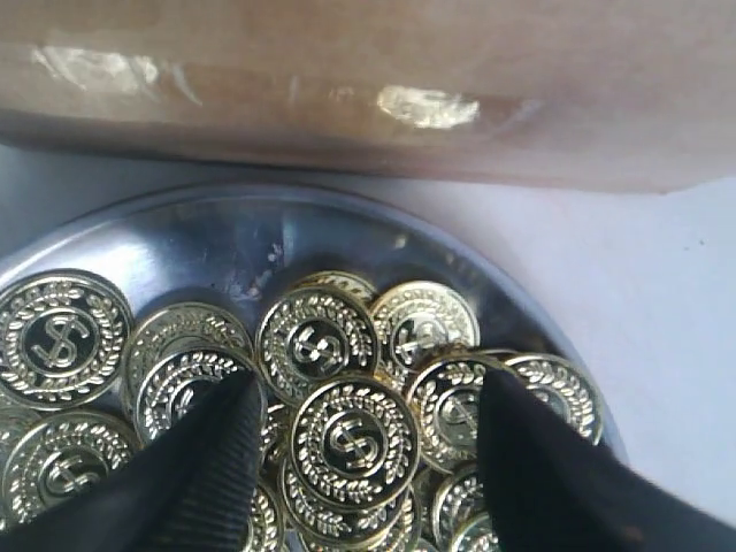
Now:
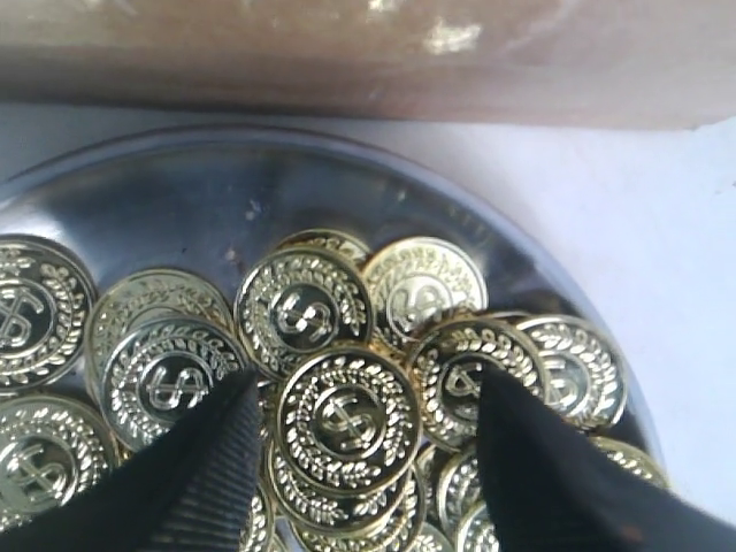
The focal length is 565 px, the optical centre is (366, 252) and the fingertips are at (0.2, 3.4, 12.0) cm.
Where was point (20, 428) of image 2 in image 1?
[62, 440]
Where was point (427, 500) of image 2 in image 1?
[422, 518]
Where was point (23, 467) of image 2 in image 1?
[63, 475]
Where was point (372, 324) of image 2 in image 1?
[377, 357]
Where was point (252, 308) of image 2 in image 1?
[271, 339]
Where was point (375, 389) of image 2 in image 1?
[379, 414]
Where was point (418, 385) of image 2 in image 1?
[417, 412]
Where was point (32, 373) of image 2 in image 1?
[75, 391]
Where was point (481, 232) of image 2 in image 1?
[474, 278]
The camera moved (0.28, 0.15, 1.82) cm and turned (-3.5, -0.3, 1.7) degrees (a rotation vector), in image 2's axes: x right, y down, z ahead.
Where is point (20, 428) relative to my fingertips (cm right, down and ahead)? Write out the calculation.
Same point in image 1: (62, 440)
Lens distortion: small
Corrected for the turn = (62, 440) rotated by (3.5, 0.3, -1.7) degrees = (76, 411)
Disparity in x = 76 − 20 = 56 px
Pixels from centre = 76 − 366 = -290 px
Depth = (focal length × move right − pixels from centre × move ahead) / disparity = (565 × 0.28 − (-290) × 1.82) / 56 = (158.2 − (-527.8)) / 56 = 686 / 56 = 12.2 cm
Right of the camera = (x − centre x) × depth / focal length = (20 − 366) × 12.2 / 565 = -7.5 cm
Down from the camera = (y − centre y) × depth / focal length = (428 − 252) × 12.2 / 565 = 3.8 cm
Offset = (right, down, depth) − fingertips = (-7.5, 3.8, 12.2) − (0.2, 3.4, 12.0) = (-7.7, 0.4, 0.2) cm
Between the fingers? no
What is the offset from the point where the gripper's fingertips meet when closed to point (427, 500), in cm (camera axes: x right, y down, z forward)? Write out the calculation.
Same point in image 1: (422, 518)
Lens distortion: small
Corrected for the turn = (422, 518) rotated by (3.5, 0.3, -1.7) degrees = (431, 475)
Disparity in y = 475 − 500 = -25 px
Pixels from centre = 475 − 252 = 223 px
Depth = (focal length × move down − pixels from centre × move ahead) / disparity = (565 × 0.15 − 223 × 1.82) / (-25) = (84.75 − 405.86) / (-25) = -321.11 / (-25) = 12.8 cm
Right of the camera = (x − centre x) × depth / focal length = (427 − 366) × 12.8 / 565 = 1.4 cm
Down from the camera = (y − centre y) × depth / focal length = (500 − 252) × 12.8 / 565 = 5.6 cm
Offset = (right, down, depth) − fingertips = (1.4, 5.6, 12.8) − (0.2, 3.4, 12.0) = (1.2, 2.2, 0.8) cm
Between the fingers? no
